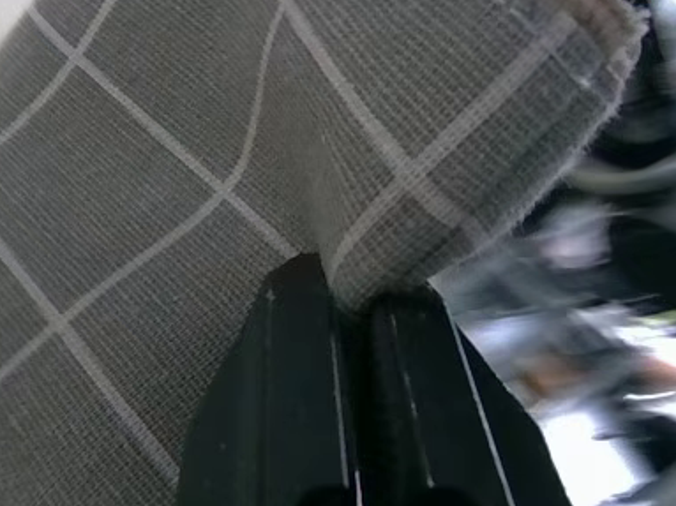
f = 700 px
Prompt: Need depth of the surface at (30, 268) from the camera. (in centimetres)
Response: Depth: 11.3 centimetres.

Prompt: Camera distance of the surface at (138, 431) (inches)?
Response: I'd estimate 3.7 inches.

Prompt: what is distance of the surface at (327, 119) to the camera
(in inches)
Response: Around 3.5 inches.

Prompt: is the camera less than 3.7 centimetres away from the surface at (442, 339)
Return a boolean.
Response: false

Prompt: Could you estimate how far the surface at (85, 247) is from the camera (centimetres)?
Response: Around 11.1 centimetres.

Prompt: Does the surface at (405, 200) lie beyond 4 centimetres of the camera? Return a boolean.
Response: true

